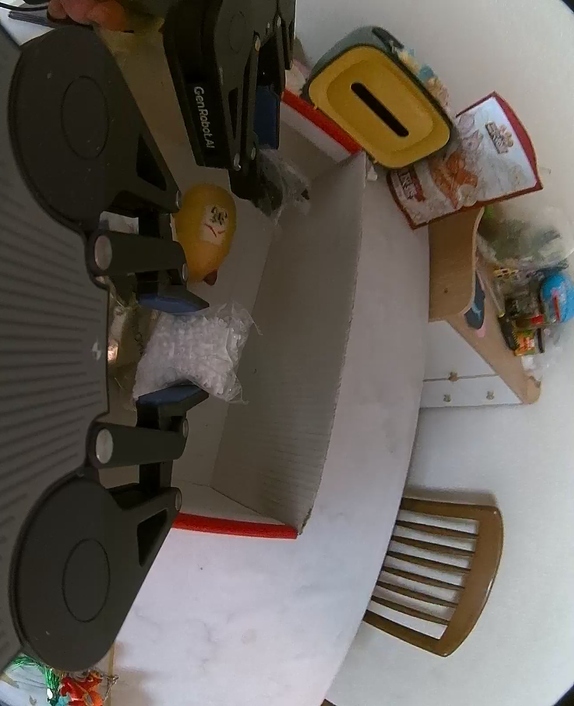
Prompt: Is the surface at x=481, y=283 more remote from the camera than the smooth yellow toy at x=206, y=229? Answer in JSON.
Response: {"value": true}

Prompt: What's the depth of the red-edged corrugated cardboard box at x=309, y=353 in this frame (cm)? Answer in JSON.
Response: {"value_cm": 20.2}

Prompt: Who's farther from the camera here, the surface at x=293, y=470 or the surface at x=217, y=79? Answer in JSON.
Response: {"value": "surface at x=293, y=470"}

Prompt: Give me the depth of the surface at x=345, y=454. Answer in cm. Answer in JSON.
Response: {"value_cm": 32.5}

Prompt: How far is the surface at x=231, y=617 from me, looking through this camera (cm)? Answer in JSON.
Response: {"value_cm": 22.5}

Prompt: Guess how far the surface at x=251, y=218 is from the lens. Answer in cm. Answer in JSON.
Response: {"value_cm": 28.9}

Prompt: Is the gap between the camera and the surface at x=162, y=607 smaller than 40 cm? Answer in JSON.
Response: {"value": true}

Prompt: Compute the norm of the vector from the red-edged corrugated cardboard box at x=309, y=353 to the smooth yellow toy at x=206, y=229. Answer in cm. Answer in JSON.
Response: {"value_cm": 10.6}

